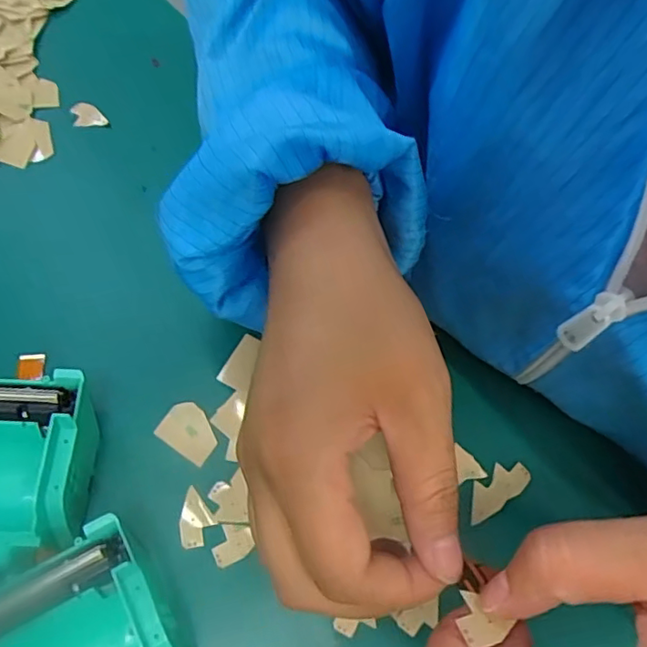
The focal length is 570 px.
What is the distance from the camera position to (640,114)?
6.56 inches

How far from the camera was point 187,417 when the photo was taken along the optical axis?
283 mm

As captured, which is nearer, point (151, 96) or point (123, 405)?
point (123, 405)

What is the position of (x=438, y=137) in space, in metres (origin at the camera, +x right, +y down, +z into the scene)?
(0.047, -0.076, 0.230)

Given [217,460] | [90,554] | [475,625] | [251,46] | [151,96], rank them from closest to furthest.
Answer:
1. [475,625]
2. [90,554]
3. [251,46]
4. [217,460]
5. [151,96]

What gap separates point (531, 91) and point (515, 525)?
197 mm

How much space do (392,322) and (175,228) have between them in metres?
0.086

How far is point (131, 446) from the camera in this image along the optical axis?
0.277 m

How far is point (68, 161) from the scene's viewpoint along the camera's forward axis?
1.126 ft

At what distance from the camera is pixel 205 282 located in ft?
0.702

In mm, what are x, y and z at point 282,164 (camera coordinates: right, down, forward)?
(-14, -52, 185)

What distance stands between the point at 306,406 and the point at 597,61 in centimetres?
13.5

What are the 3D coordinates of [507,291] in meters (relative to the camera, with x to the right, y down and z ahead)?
(0.074, -0.013, 0.229)

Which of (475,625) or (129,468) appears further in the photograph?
(129,468)

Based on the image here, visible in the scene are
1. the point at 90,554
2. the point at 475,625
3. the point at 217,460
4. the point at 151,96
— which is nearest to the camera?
the point at 475,625

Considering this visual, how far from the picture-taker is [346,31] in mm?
255

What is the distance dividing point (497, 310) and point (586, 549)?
108 millimetres

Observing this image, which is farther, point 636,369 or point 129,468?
point 129,468

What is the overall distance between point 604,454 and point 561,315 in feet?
0.378

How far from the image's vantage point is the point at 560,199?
0.191 metres

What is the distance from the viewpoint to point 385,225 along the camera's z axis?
0.750 feet

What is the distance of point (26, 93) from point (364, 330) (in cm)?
30.3

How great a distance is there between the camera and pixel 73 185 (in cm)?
34.3
